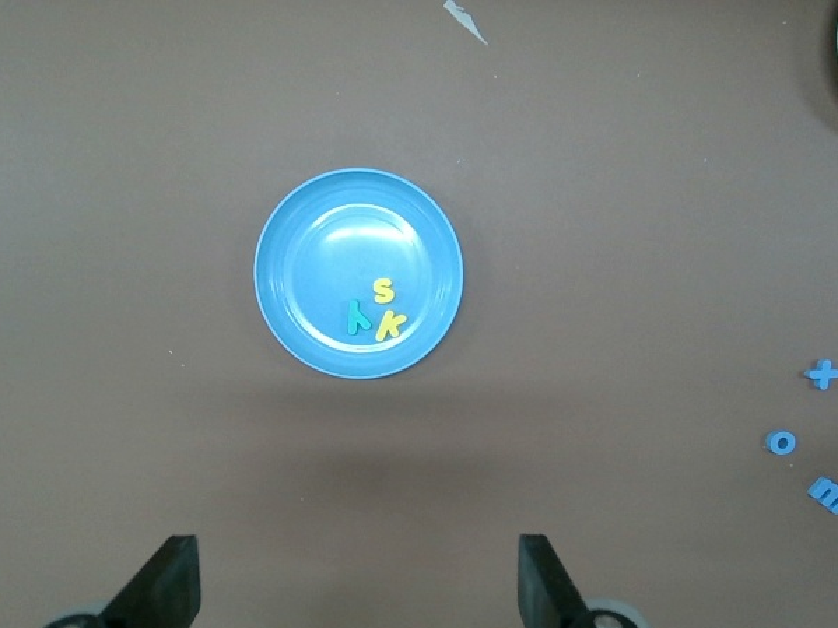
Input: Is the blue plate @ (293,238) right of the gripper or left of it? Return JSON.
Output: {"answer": "left"}
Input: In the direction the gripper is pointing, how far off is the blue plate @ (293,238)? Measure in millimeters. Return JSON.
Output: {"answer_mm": 369}
